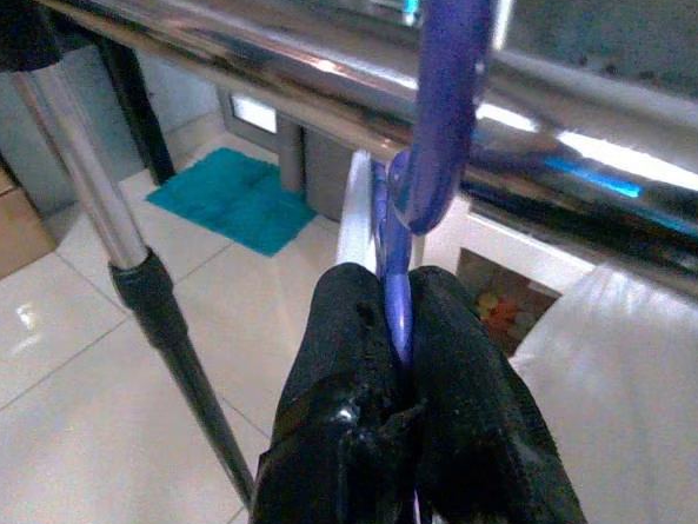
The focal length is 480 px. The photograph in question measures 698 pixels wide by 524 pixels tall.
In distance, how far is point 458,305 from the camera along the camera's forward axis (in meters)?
0.078

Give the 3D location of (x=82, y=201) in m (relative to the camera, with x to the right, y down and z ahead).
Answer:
(-0.137, -0.031, 0.246)

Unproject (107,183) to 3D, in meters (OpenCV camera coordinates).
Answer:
(-0.125, -0.041, 0.247)

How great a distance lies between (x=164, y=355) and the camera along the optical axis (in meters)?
0.341

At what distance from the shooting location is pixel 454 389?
0.211ft

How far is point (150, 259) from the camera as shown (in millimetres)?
290

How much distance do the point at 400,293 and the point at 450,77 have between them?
3.5 cm

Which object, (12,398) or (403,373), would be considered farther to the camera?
(12,398)

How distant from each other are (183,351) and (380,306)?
11.85 inches

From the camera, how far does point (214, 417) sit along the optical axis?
1.380 feet

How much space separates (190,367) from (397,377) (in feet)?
1.065

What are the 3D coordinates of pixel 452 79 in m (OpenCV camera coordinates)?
(0.016, -0.028, 0.072)

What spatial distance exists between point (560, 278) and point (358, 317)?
0.634m

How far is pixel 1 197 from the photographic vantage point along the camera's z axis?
1.132 meters

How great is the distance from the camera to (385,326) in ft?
0.243

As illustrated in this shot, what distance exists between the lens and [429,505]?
62mm

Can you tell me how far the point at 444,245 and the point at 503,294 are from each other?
0.985ft

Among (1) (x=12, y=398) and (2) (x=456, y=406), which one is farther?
(1) (x=12, y=398)

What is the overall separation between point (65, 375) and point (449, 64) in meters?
1.174

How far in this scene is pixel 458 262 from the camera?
0.755 meters
